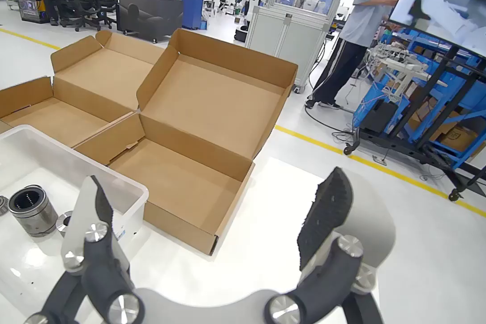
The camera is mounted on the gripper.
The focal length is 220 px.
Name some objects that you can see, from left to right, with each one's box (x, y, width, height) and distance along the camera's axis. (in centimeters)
metal cylindrical bearing: [9, 185, 49, 52]; 33.3 cm
open brown cardboard box: [76, 30, 221, 224]; 51.2 cm

